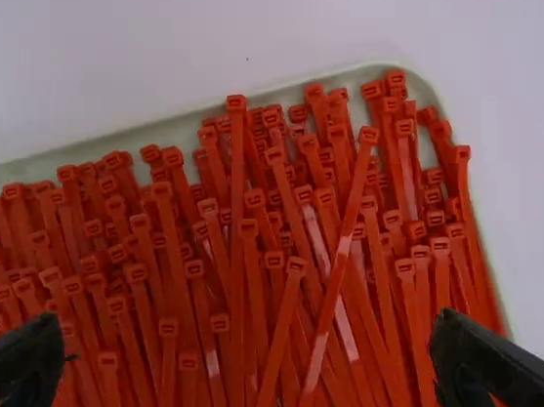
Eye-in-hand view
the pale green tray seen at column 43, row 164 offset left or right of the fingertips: 10.6 cm left
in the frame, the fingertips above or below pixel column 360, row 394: above
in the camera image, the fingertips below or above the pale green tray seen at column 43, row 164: below
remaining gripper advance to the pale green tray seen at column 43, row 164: 11.5 cm
